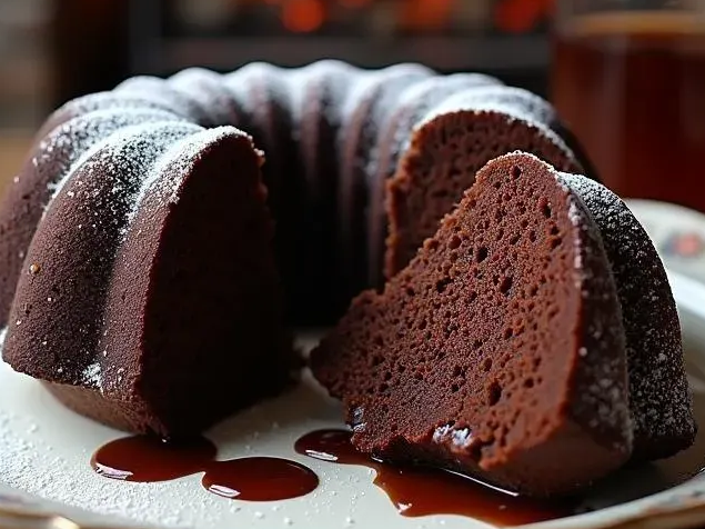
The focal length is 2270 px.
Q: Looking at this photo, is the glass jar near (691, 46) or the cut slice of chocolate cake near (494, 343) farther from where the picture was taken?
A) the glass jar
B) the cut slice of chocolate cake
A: A
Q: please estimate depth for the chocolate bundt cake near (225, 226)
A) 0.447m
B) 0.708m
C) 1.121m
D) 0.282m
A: B
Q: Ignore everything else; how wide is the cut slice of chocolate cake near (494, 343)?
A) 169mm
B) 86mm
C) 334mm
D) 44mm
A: B
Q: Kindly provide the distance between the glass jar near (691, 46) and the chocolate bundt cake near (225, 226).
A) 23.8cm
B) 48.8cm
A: A
